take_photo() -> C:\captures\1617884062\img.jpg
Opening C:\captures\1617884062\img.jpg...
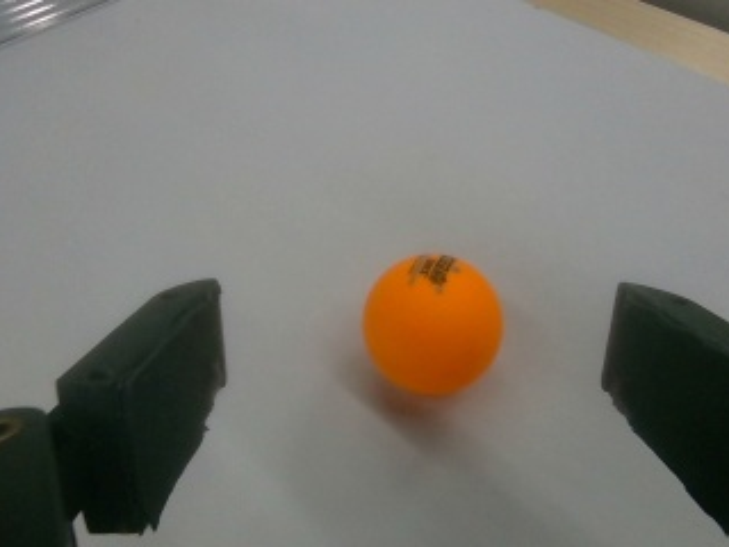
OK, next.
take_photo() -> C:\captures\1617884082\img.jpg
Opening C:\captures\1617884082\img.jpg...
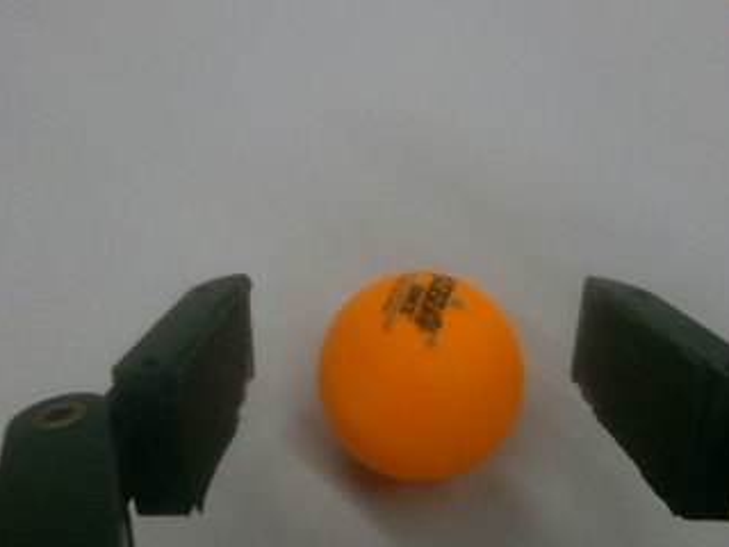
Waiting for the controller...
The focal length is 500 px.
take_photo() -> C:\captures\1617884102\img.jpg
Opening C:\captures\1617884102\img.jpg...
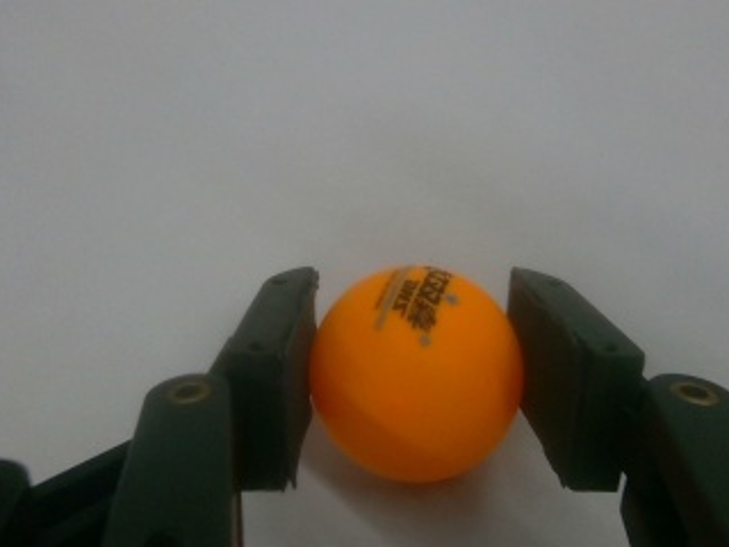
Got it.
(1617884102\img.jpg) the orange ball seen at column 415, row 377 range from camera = 7cm
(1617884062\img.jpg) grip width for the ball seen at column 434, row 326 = 4cm
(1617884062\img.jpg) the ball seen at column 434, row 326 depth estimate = 13cm
